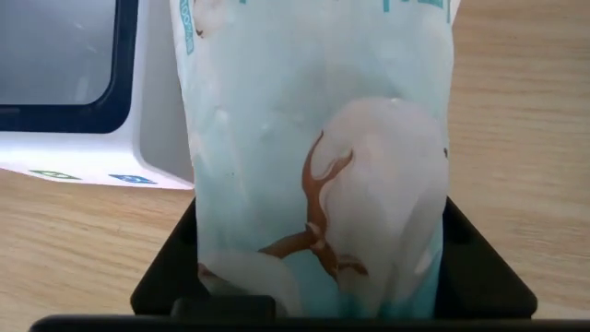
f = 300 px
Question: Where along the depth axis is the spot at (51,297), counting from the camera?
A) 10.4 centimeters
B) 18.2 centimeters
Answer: B

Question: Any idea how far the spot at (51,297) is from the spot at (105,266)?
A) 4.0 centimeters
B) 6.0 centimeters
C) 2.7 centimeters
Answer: A

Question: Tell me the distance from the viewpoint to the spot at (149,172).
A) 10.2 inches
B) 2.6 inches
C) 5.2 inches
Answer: C

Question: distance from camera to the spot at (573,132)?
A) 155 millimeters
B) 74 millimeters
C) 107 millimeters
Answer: A

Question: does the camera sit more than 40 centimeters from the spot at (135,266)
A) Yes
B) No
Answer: B

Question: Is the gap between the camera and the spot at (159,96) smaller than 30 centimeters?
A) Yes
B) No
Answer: A

